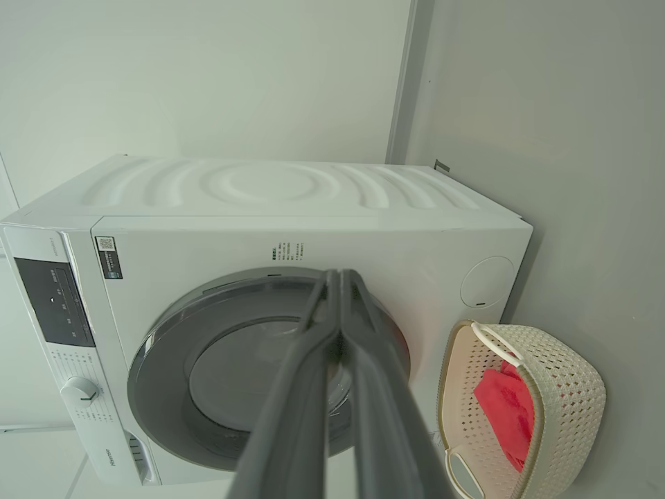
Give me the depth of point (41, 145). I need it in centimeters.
approx. 71.2 cm

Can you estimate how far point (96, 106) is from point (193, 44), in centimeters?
approx. 24.7 cm

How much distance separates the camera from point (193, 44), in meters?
approx. 0.687 m

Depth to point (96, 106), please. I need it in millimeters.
approx. 703 mm

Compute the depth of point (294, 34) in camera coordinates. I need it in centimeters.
approx. 71.7 cm

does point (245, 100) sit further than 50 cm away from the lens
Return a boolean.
true

